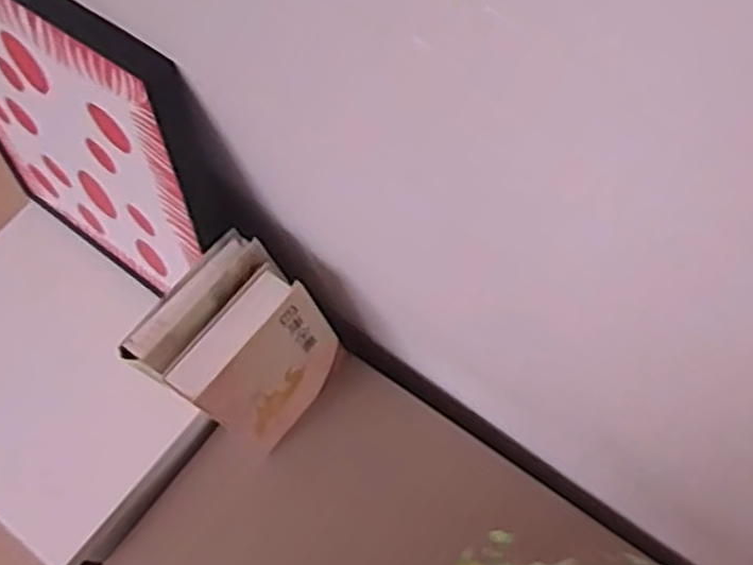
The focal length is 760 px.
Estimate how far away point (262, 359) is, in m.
0.79
